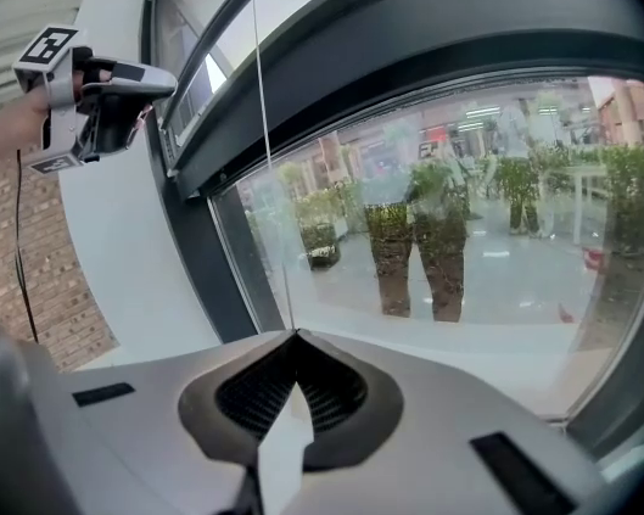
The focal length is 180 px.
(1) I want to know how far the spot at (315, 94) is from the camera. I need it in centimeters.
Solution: ~13.2 centimeters
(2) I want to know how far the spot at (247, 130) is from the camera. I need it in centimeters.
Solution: ~18.8 centimeters
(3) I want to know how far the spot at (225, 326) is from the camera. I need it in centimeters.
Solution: ~49.9 centimeters
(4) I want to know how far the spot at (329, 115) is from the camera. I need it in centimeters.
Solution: ~17.5 centimeters
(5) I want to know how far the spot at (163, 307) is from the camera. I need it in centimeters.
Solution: ~37.9 centimeters
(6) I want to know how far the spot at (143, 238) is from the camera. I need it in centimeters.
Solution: ~33.3 centimeters
